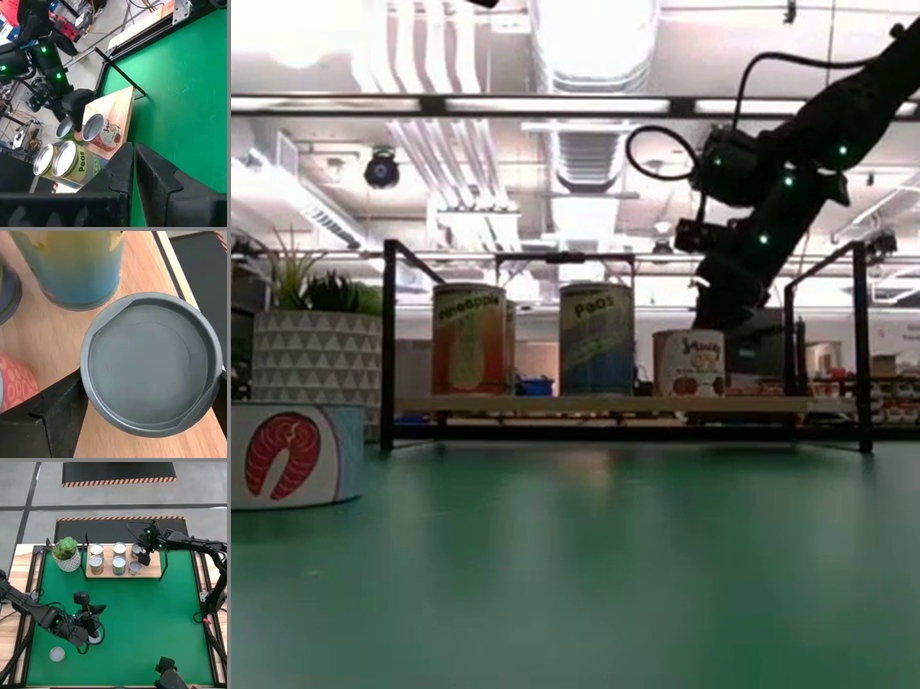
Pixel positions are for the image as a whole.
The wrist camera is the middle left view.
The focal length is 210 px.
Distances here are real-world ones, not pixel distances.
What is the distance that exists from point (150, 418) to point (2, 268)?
13.3 centimetres

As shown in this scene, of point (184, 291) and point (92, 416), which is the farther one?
point (184, 291)

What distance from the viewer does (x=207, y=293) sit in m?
1.149

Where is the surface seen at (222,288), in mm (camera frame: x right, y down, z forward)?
(647, -336, 1170)

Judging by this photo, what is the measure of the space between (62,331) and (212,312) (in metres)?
1.140

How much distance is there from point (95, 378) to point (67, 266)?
0.063m

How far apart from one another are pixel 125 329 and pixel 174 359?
0.028 metres

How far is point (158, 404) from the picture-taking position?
0.314ft

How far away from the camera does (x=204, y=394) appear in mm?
92

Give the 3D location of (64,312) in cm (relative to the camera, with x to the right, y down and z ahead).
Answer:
(-3.8, -2.5, 16.8)

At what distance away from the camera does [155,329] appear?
100 millimetres

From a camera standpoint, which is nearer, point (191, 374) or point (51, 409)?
point (51, 409)

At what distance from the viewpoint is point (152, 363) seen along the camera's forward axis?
9.9 centimetres

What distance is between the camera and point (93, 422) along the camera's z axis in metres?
0.149

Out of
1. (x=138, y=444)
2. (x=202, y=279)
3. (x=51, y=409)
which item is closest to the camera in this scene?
(x=51, y=409)

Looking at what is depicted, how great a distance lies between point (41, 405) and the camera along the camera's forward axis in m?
0.069

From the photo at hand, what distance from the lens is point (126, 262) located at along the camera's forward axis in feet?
0.603
